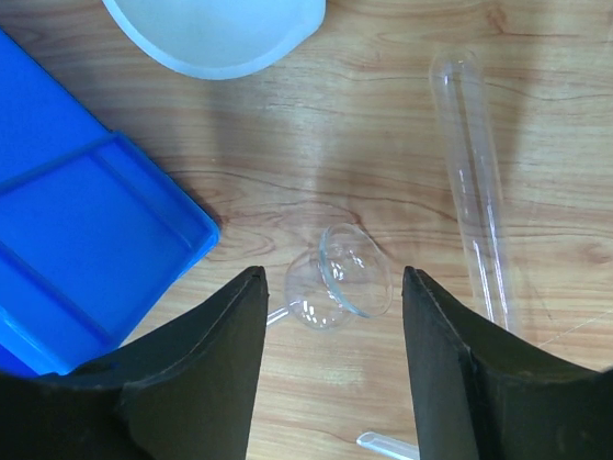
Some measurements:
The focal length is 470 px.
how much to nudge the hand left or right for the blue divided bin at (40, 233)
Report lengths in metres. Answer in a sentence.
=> I need to move sideways to line up with the blue divided bin, and the move is 0.076 m to the left.
